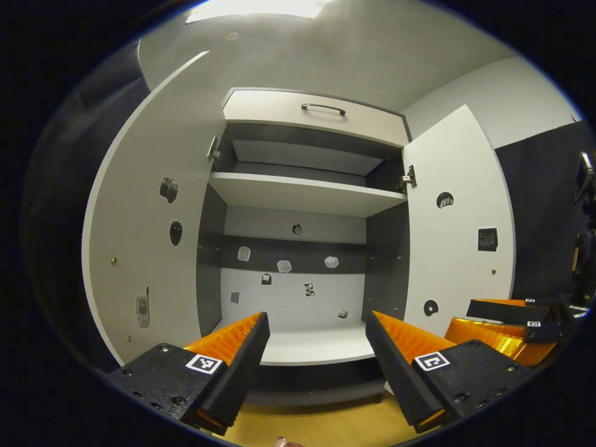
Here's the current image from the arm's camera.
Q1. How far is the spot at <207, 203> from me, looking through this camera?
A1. 0.406 m

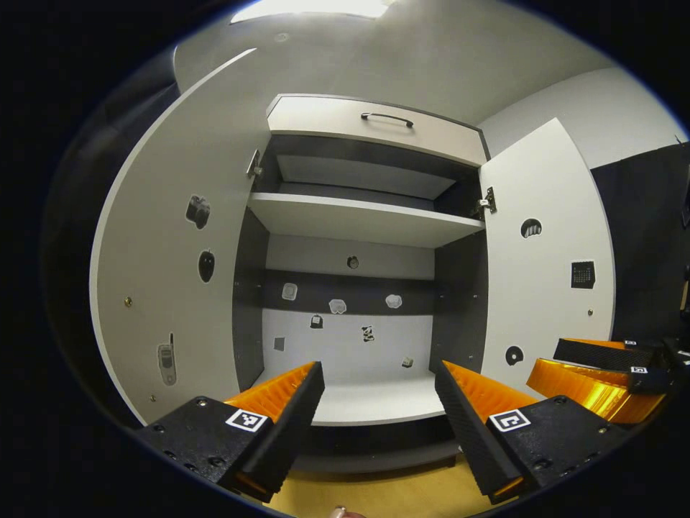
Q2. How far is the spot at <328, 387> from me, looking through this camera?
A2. 0.536 m

